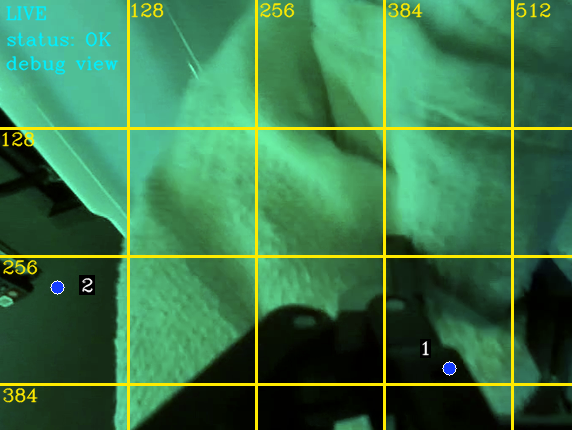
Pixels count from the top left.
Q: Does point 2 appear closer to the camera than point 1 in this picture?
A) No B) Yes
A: A
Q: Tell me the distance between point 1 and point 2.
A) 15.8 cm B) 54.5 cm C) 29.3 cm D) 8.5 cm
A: B
